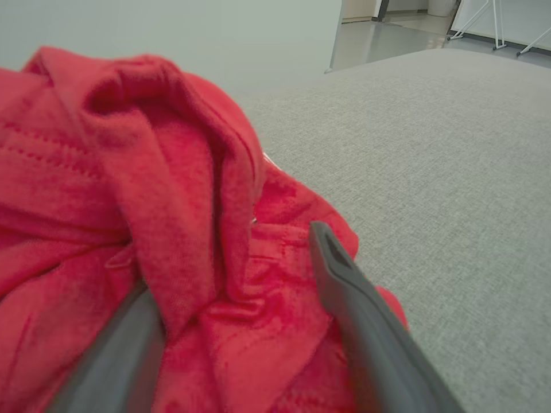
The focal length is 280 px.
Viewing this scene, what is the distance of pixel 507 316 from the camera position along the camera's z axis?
145 mm

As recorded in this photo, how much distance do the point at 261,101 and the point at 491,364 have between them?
0.29 metres

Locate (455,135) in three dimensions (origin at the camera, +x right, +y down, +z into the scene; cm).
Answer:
(17.5, -7.0, 29.4)

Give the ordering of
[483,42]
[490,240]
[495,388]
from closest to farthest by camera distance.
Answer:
[495,388]
[490,240]
[483,42]

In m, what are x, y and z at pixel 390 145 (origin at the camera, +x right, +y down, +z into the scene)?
(0.102, -0.055, 0.264)

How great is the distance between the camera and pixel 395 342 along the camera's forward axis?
2.64 inches

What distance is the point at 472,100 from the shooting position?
1.235 ft

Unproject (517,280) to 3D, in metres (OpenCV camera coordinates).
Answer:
(0.129, 0.040, 0.162)

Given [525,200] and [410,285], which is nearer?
[410,285]

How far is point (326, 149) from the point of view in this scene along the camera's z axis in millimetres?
248

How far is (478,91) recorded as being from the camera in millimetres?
407

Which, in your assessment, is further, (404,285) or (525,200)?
(525,200)

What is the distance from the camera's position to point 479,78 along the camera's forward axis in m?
0.46

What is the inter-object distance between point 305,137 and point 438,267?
0.499 feet

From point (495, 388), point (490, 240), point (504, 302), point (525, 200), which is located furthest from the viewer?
point (525, 200)

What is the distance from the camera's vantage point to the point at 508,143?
0.959 ft

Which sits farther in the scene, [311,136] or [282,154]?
[311,136]

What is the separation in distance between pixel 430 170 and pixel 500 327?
0.434 ft

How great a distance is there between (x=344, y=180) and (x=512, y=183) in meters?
0.13

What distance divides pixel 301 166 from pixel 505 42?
3.81 metres

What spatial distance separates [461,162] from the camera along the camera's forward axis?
25.4 centimetres

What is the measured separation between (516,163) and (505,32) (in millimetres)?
3690

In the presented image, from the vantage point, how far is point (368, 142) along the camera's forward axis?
26.5 centimetres
